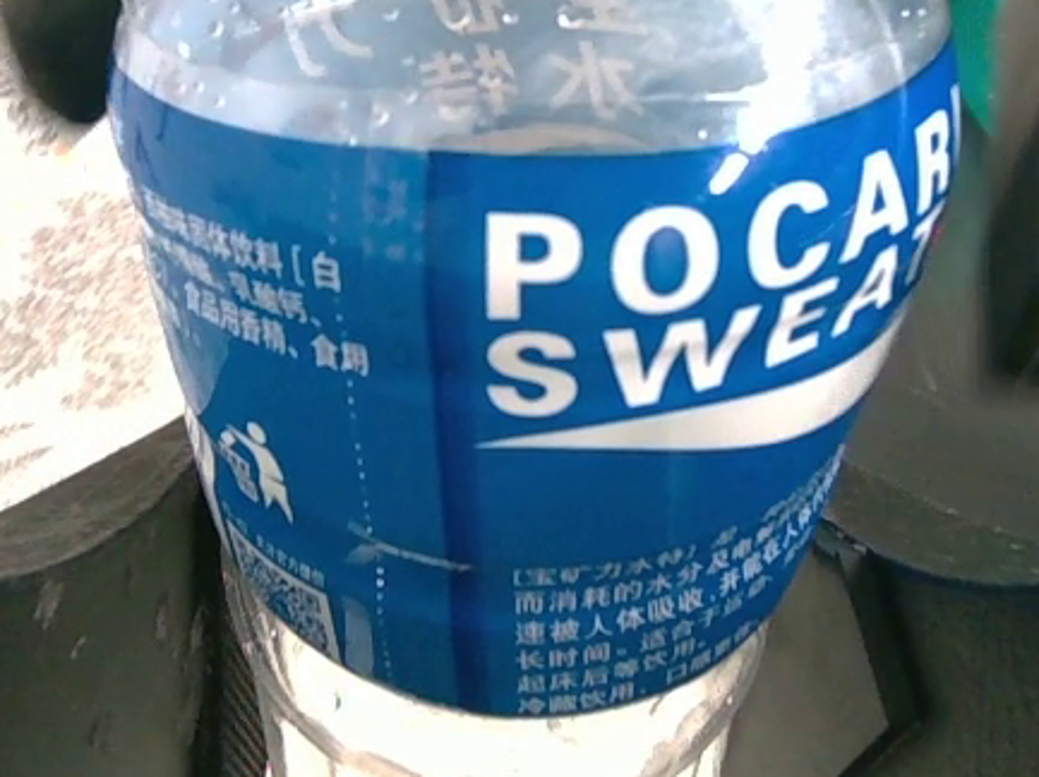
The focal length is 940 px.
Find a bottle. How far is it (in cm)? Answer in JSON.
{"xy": [533, 94], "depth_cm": 5.3}
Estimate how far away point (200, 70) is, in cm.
6.0
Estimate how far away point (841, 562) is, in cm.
7.6
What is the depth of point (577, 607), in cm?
6.8
